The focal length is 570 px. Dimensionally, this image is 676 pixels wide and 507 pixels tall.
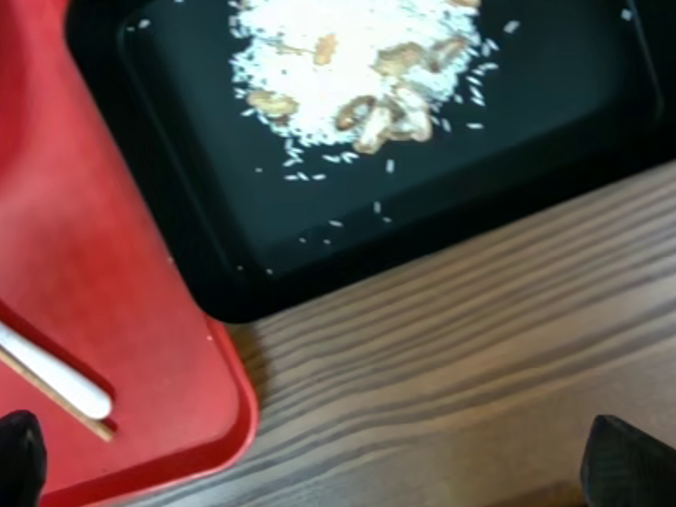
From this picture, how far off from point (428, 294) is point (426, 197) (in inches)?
2.26

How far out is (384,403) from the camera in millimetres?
349

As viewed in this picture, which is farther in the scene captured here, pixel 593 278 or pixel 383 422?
pixel 383 422

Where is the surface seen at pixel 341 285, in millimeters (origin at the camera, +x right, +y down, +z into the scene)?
(1, 16, 290)

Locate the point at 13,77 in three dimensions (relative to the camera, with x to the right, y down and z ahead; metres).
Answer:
(-0.186, -0.101, 0.309)

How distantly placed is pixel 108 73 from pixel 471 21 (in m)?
0.19

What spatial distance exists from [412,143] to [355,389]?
152 millimetres

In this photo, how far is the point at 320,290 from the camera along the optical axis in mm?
299

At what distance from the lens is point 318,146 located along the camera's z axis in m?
0.30

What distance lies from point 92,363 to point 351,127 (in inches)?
8.74

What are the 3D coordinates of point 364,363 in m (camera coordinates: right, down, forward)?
(0.015, 0.066, 0.342)

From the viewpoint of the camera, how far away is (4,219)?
33.4cm

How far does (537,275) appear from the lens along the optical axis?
0.32 m

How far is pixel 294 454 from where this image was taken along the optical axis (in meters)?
0.36

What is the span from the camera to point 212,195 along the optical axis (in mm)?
318

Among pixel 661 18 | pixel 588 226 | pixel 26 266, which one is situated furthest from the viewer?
pixel 26 266

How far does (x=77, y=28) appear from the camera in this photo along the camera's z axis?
26.6 cm

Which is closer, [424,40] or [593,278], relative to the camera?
[424,40]

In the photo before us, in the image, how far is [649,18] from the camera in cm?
27.0

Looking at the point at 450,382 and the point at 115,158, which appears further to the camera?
the point at 450,382

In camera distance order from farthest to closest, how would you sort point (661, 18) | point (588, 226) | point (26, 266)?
point (26, 266)
point (588, 226)
point (661, 18)

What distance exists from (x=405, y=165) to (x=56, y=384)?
0.26 m

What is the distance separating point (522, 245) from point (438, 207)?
0.05 metres
